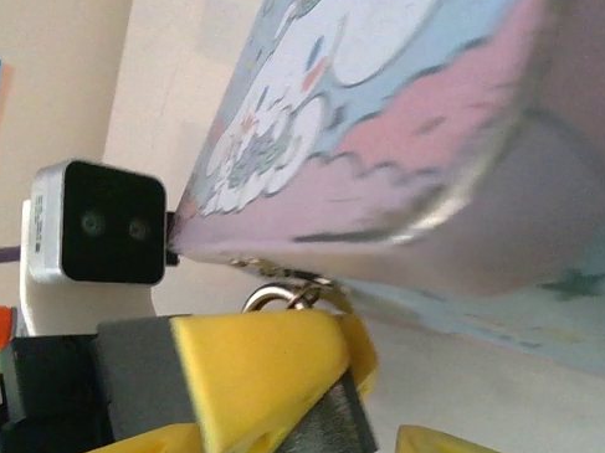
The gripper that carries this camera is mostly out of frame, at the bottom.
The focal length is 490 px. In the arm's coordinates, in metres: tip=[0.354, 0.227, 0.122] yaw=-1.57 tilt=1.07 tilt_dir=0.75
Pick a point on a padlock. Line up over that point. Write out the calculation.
Padlock: pixel (326, 433)
Spot straight below the gripper: (556, 424)
Offset right in the picture ~ -0.013 m
Offset up in the picture ~ 0.001 m
Picture right, in the arm's axes = (cos(yaw), sin(yaw)) = (cos(-1.57), sin(-1.57)) = (0.001, -1.000)
Picture up, in the arm's axes = (-sin(yaw), cos(yaw)) = (1.000, 0.001)
Move = offset right * picture right + offset up * picture up = -0.013 * (0.001, -1.000) + 0.001 * (1.000, 0.001) = (0.001, 0.013) m
Target = tip + move = (0.354, 0.227) + (0.001, 0.013) = (0.355, 0.240) m
Length of the move = sqrt(0.001**2 + 0.013**2) = 0.013 m
Lined up before the move (within 0.02 m)? 0.013 < 0.02, so yes
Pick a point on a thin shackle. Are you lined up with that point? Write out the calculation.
Thin shackle: pixel (282, 297)
Spot straight below the gripper: (556, 424)
Offset right in the picture ~ -0.025 m
Offset up in the picture ~ 0.035 m
Picture right, in the arm's axes = (cos(yaw), sin(yaw)) = (cos(-1.57), sin(-1.57)) = (0.001, -1.000)
Picture up, in the arm's axes = (-sin(yaw), cos(yaw)) = (1.000, 0.001)
Move = offset right * picture right + offset up * picture up = -0.025 * (0.001, -1.000) + 0.035 * (1.000, 0.001) = (0.035, 0.025) m
Target = tip + move = (0.354, 0.227) + (0.035, 0.025) = (0.389, 0.252) m
Length of the move = sqrt(0.035**2 + 0.025**2) = 0.043 m
Lined up (within 0.02 m)? 0.043 >= 0.02, so no
